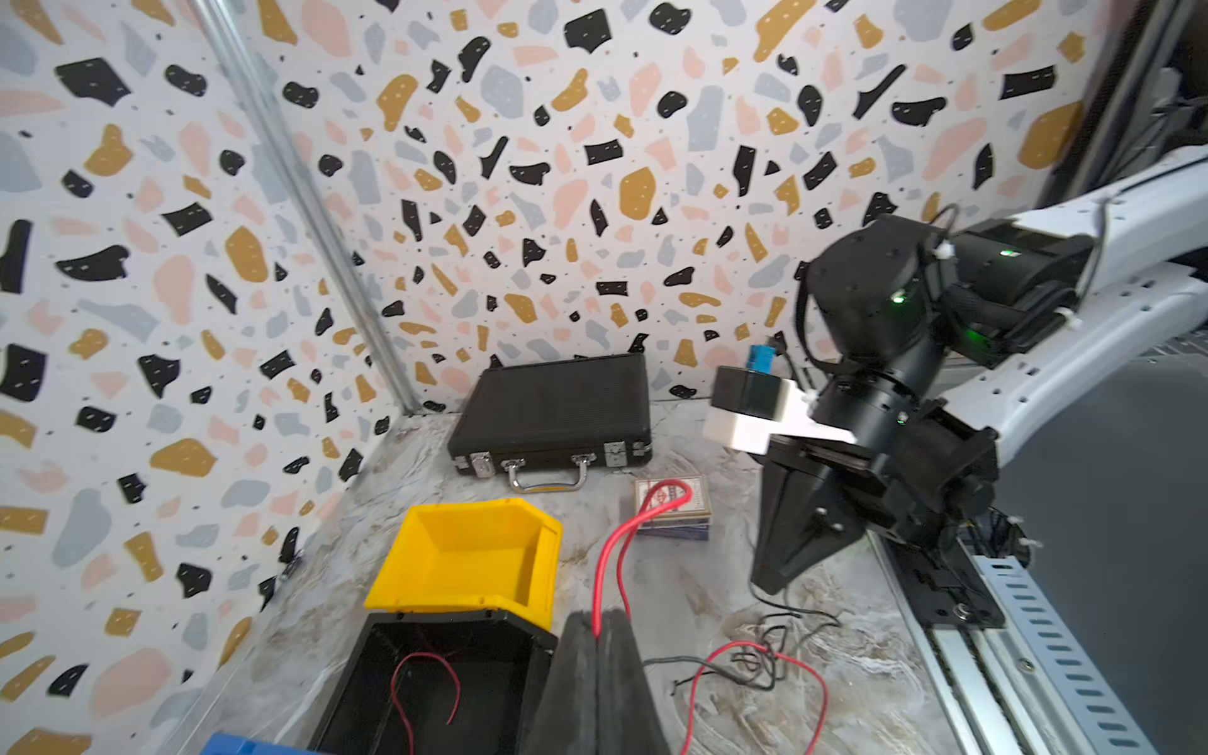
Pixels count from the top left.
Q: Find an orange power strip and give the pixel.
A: Can't see any orange power strip.
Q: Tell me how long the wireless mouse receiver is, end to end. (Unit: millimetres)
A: Not in the image.
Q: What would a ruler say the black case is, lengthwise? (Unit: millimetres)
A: 291
